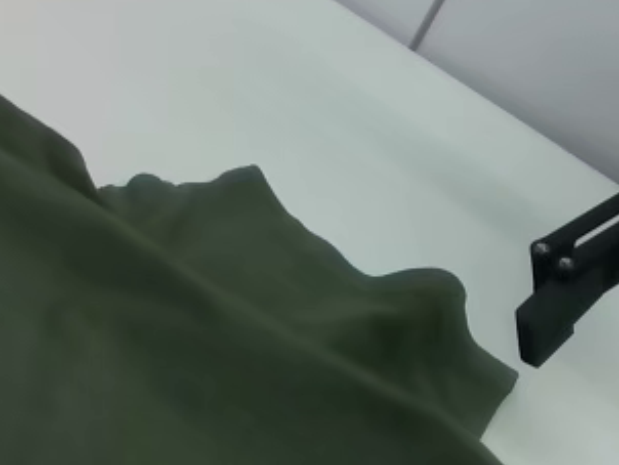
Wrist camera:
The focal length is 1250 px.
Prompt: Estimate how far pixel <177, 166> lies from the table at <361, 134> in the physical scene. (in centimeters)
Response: ~14.9 cm.

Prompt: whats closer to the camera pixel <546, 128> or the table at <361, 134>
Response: The table at <361, 134>.

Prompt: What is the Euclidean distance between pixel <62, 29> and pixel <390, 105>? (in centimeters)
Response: ~20.2 cm.

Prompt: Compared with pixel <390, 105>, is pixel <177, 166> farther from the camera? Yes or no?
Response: No.

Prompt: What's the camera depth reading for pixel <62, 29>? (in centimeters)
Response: ~61.2 cm.

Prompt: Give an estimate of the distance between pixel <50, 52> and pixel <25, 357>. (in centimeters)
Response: ~22.1 cm.

